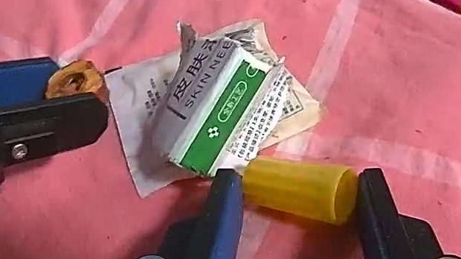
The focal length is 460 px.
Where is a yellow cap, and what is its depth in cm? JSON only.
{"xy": [300, 190], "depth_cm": 11.0}
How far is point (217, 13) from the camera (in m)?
0.194
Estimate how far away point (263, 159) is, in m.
0.123
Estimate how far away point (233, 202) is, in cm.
10.5
